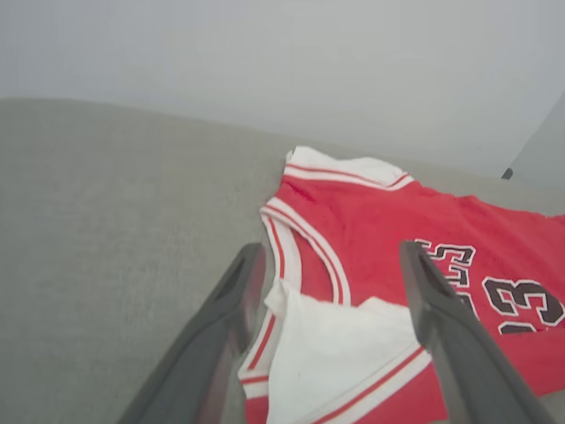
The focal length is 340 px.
Of the surface at 409,8 and the surface at 380,83, which sits deeper in the scene?
=> the surface at 380,83
Report the depth difference of the surface at 290,3 with respect to the surface at 27,231. Answer in cm.
=> 21.0 centimeters
Say which is nearer to the lens: the surface at 477,34 or the surface at 61,333.
=> the surface at 61,333
Looking at this photo, what's the depth of the surface at 282,258 in cm?
=> 28.7 centimeters
Please determine how far apart the surface at 477,34 and the surface at 290,3 are. Answer in cm.
=> 34.2 centimeters
Using depth, how far is the surface at 61,333 from the surface at 27,231 in cm?
=> 10.3 centimeters
